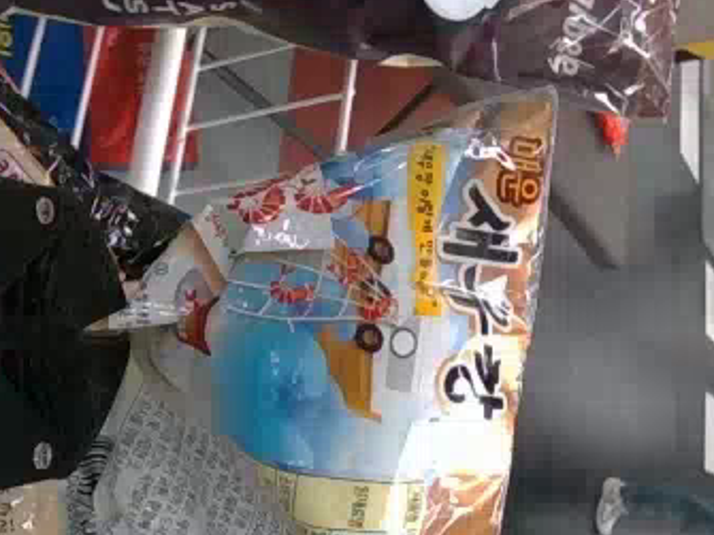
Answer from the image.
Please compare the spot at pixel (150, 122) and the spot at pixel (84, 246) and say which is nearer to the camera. spot at pixel (84, 246)
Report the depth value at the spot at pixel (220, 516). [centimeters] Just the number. 14.1
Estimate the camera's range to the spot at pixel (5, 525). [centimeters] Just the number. 15.2
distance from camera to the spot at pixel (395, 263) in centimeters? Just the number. 13.9
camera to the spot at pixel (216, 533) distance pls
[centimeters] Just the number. 14.1
